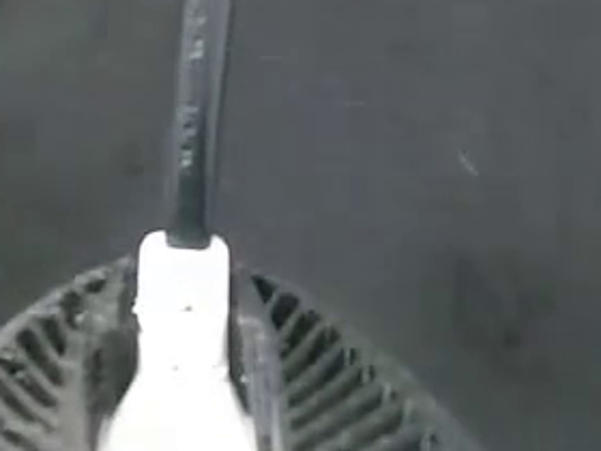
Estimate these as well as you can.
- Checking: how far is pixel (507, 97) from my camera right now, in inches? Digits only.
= 10.0
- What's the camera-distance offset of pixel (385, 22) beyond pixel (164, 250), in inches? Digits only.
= 5.2
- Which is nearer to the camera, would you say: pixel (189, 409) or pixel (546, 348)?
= pixel (189, 409)
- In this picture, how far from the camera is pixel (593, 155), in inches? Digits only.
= 10.1
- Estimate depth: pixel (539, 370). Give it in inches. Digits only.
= 9.8
